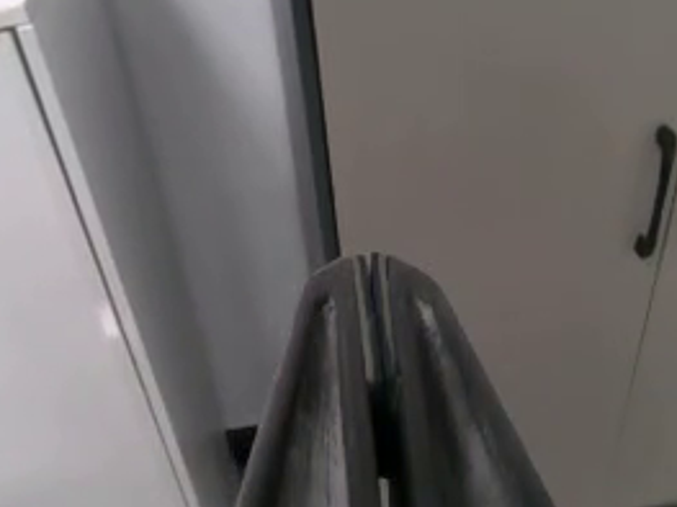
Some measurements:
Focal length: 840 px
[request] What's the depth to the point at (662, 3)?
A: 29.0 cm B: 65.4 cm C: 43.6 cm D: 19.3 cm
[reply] B
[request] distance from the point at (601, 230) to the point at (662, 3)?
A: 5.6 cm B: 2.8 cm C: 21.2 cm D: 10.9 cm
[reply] C
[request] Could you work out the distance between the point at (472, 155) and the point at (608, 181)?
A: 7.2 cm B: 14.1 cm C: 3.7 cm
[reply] B
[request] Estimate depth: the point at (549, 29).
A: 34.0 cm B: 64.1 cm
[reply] B
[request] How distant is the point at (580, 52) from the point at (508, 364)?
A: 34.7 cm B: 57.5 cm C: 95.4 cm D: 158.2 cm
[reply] A
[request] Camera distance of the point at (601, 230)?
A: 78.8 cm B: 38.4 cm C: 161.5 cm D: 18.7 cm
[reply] A
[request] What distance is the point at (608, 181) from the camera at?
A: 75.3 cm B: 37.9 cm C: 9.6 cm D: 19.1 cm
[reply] A
